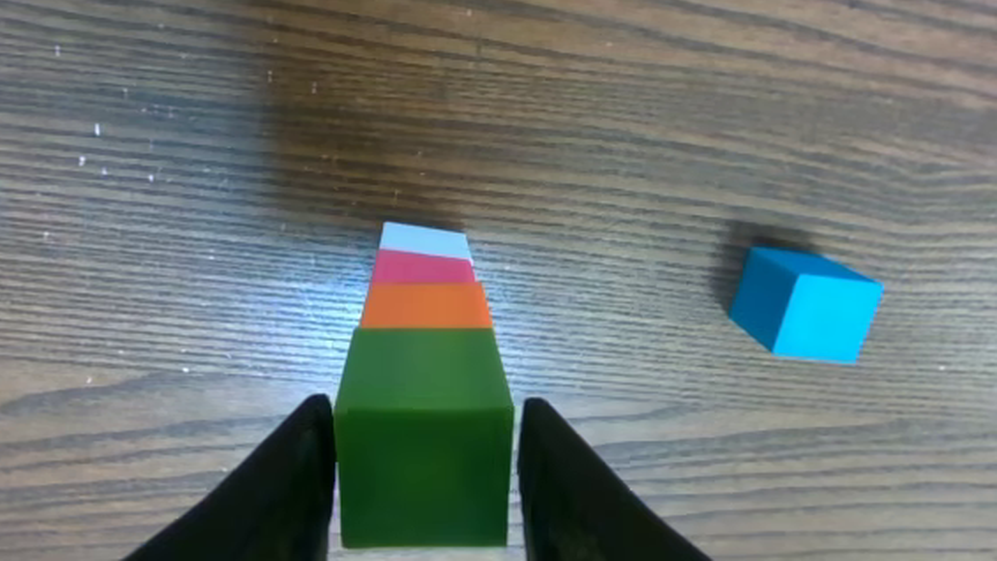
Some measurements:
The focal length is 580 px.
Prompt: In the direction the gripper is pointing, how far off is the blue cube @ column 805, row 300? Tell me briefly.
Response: 6.9 cm more.

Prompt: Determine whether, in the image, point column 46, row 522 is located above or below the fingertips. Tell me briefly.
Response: Point column 46, row 522 appears below the fingertips in the image.

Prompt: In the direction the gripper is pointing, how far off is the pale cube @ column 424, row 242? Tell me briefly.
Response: 7.3 cm more.

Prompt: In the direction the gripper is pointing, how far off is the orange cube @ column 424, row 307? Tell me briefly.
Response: 2.4 cm more.

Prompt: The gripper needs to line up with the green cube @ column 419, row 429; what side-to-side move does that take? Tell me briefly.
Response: Approximately 0.2 cm to the left.

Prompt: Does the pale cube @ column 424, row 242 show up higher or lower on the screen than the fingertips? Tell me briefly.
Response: In the 2D image, the pale cube @ column 424, row 242 appears higher than the fingertips.

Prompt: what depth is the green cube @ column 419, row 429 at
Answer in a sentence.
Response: It's about 8.6 cm away.

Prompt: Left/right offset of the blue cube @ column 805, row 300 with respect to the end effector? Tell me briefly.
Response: 10.2 cm to the right, approximately.

